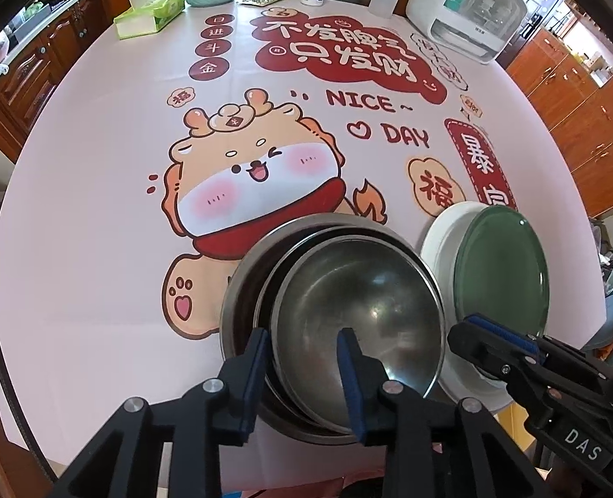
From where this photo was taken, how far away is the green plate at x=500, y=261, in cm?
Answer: 22.7 centimetres
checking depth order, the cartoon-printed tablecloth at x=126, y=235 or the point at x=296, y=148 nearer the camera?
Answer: The cartoon-printed tablecloth at x=126, y=235
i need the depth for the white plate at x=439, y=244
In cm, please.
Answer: 22.9 centimetres
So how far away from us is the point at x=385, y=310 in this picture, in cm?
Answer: 16.1 centimetres
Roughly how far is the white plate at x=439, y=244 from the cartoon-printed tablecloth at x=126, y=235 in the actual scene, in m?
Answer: 0.287 metres
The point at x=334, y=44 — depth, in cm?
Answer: 35.3 centimetres
